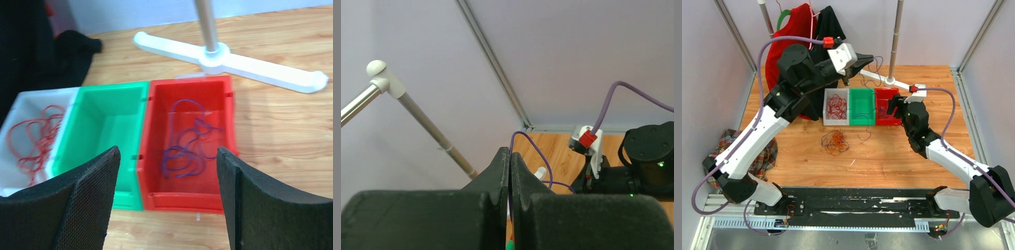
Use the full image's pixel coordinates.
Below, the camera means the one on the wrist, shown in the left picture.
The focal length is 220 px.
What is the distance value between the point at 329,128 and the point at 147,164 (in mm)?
271

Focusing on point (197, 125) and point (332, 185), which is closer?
point (332, 185)

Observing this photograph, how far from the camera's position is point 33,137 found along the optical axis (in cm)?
41.3

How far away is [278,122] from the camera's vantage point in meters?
0.343

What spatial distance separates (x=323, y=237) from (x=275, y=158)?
11.88 inches

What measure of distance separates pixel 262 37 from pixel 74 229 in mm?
466

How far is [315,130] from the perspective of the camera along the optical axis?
32.2cm

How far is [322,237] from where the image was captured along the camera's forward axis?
4.5 centimetres

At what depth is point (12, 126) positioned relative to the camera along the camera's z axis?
1.237 feet

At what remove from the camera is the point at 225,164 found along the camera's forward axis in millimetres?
120

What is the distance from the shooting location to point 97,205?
0.352 ft

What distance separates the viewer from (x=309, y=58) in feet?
1.260

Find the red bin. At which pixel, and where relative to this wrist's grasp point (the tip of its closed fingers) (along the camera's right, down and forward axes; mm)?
(157, 135), offset (-15, -3, 179)

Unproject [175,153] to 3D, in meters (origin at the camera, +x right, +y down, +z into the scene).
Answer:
(0.015, 0.045, 0.355)

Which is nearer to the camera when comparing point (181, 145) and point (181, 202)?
point (181, 202)

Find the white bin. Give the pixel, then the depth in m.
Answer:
(19,101), 0.394 m

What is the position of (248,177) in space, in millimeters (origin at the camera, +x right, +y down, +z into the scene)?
(33, 21, 89)

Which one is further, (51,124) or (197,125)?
(51,124)

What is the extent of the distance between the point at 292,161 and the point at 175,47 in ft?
0.973
